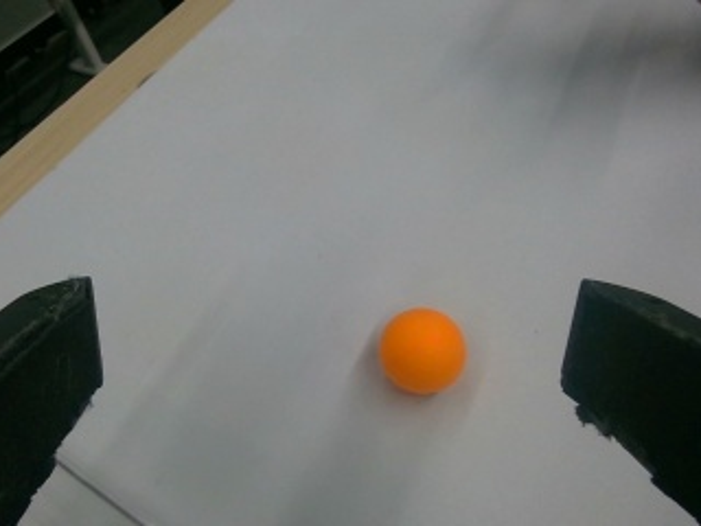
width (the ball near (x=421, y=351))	4.0 cm
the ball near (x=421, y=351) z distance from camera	21.4 cm
